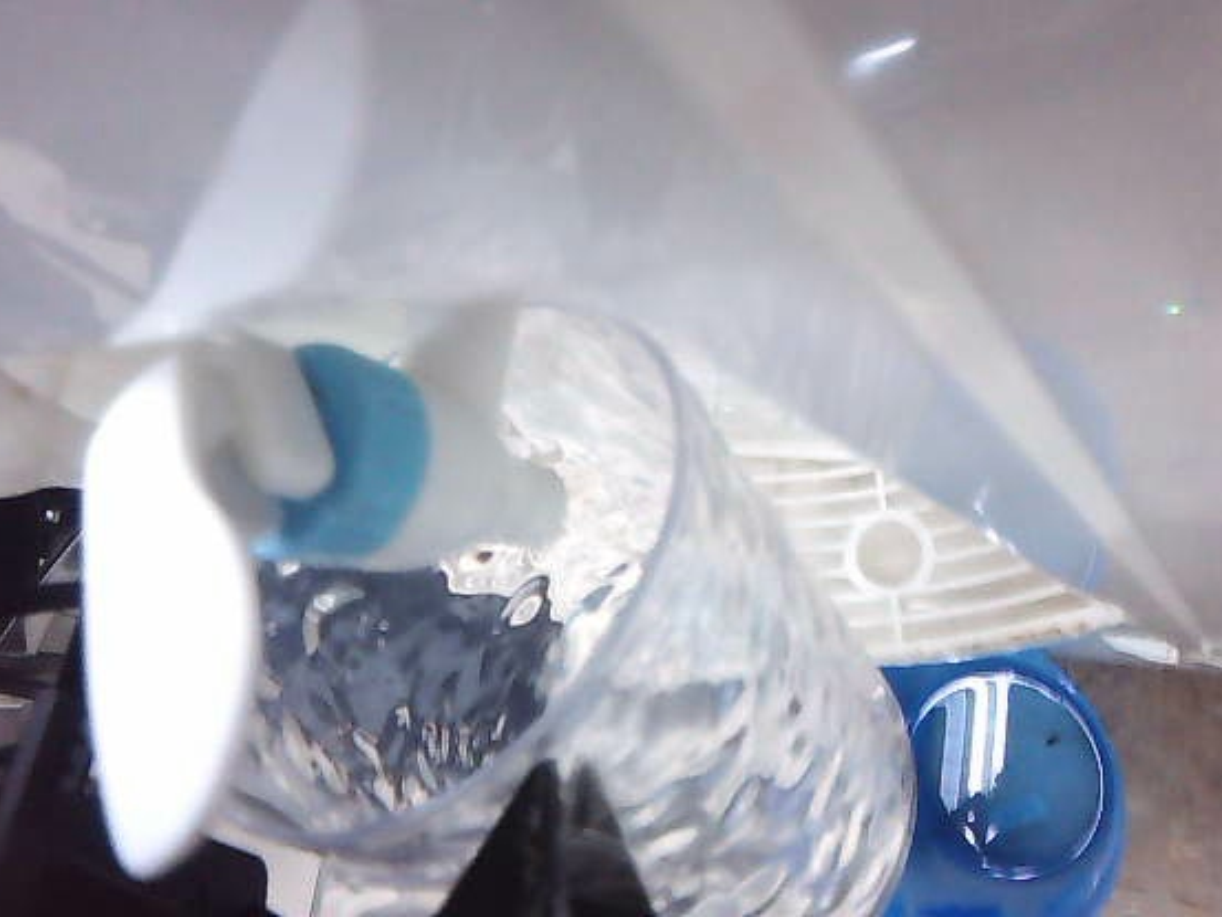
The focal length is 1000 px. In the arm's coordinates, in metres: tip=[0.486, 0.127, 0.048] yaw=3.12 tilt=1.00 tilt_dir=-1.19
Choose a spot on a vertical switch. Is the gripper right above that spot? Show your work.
Vertical switch: pixel (162, 630)
Going straight down, the gripper lands at: (793, 766)
Gap right in the picture ~ -0.013 m
Gap up in the picture ~ 0.011 m
Picture right, in the arm's axes = (cos(yaw), sin(yaw)) = (cos(3.12), sin(3.12)) = (-1.000, 0.022)
Picture up, in the arm's axes = (-sin(yaw), cos(yaw)) = (-0.022, -1.000)
Move = gap right * picture right + gap up * picture up = -0.013 * (-1.000, 0.022) + 0.011 * (-0.022, -1.000) = (0.013, -0.011) m
New position = tip + move = (0.486, 0.127) + (0.013, -0.011) = (0.499, 0.116) m
Length of the move = sqrt(0.013**2 + (-0.011)**2) = 0.017 m
Lined up (within 0.02 m)? 0.017 < 0.02, so yes
